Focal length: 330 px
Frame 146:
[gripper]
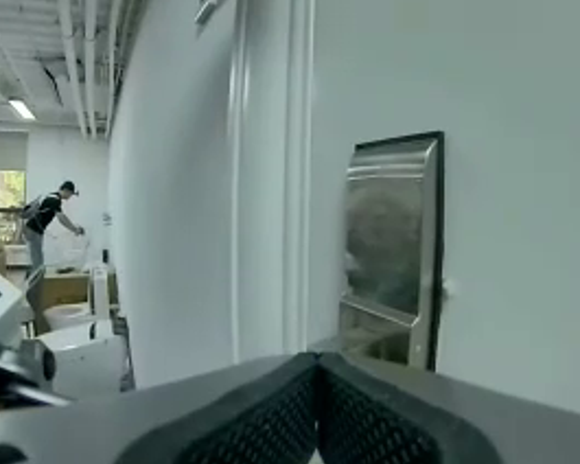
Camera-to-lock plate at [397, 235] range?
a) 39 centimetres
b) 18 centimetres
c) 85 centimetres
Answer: b) 18 centimetres
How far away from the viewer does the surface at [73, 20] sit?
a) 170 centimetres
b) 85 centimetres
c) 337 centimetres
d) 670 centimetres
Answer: a) 170 centimetres
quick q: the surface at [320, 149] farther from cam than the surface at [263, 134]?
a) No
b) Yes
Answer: a) No
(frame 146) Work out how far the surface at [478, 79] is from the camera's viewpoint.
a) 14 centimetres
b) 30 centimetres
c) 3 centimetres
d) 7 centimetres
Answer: a) 14 centimetres
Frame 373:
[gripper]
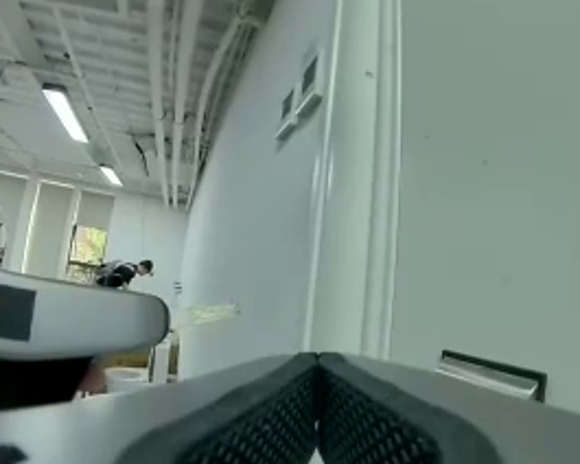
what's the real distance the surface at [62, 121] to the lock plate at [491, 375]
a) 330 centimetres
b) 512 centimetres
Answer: a) 330 centimetres
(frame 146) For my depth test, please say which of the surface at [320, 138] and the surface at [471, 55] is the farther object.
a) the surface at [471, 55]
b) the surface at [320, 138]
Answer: b) the surface at [320, 138]
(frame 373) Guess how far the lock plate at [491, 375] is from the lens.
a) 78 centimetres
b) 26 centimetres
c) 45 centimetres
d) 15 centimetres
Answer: d) 15 centimetres
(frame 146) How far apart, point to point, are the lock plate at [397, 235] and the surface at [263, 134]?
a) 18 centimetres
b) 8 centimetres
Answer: a) 18 centimetres
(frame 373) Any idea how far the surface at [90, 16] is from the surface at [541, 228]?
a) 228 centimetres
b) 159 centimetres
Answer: a) 228 centimetres
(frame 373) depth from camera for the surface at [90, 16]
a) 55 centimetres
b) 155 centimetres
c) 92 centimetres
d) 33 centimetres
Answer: b) 155 centimetres
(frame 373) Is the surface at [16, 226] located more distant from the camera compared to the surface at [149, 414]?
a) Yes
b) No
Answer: a) Yes
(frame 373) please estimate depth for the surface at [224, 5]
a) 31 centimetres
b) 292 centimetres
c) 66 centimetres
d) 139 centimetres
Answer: d) 139 centimetres
